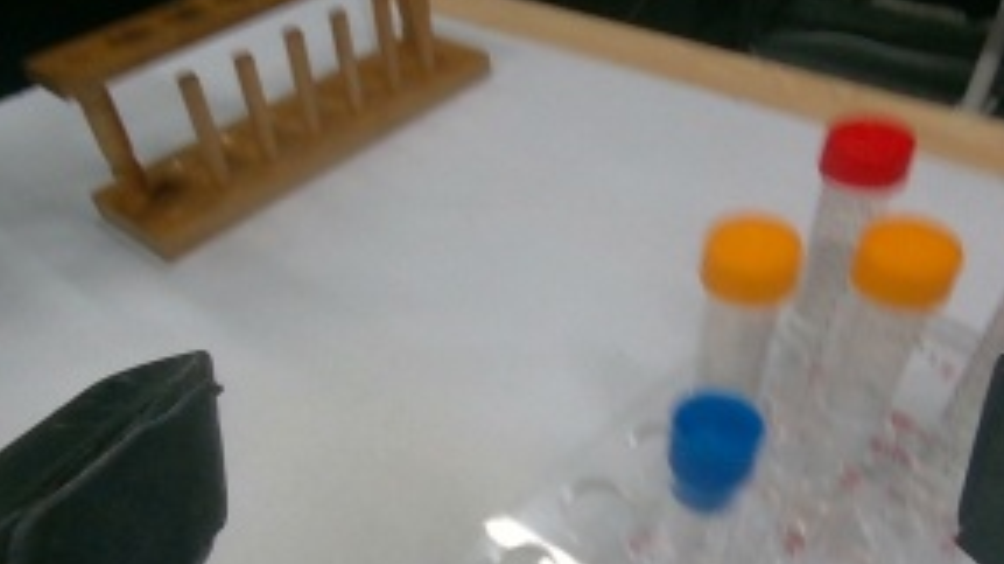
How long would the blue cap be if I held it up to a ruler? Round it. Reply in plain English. I'd put the blue cap at 2 cm.
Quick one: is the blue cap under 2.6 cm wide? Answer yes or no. Yes.
